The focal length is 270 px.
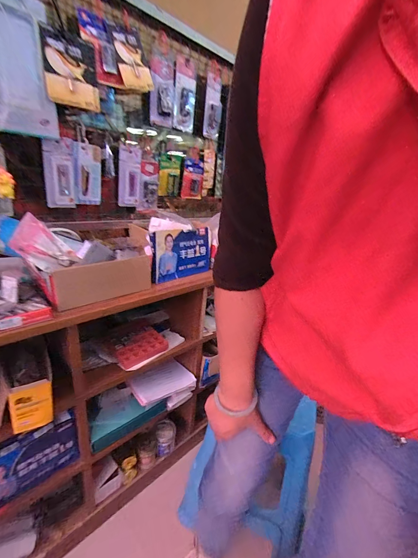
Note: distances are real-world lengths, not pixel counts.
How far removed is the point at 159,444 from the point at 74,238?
76.4cm

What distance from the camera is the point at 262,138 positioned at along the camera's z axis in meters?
0.175

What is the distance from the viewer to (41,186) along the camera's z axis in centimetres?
57.7

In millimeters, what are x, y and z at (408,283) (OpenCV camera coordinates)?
(107, 2, 139)

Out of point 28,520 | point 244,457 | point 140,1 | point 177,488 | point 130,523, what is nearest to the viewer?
point 244,457

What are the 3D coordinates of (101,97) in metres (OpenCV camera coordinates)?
(-0.227, -0.383, 0.590)

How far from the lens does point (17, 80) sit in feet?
1.522

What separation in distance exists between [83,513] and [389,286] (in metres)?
1.053

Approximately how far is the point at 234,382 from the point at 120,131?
2.089 ft

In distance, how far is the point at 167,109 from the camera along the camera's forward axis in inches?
27.96

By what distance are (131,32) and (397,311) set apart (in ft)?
2.512

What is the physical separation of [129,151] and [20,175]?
25.9 cm

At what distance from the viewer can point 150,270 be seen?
2.358ft

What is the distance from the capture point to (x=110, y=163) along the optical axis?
67.2 centimetres

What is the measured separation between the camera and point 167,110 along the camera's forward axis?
712mm

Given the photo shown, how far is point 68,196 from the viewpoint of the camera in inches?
24.07

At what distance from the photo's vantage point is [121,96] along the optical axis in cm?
62.4

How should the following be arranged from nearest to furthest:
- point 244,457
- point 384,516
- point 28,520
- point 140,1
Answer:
point 384,516 → point 244,457 → point 140,1 → point 28,520

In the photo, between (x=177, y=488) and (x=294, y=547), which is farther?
(x=177, y=488)

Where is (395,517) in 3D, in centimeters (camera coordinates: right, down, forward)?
(27.4, 35.0, 37.0)

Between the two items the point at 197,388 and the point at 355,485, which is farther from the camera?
the point at 197,388

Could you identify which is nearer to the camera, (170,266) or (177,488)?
(170,266)

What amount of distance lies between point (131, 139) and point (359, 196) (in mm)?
685
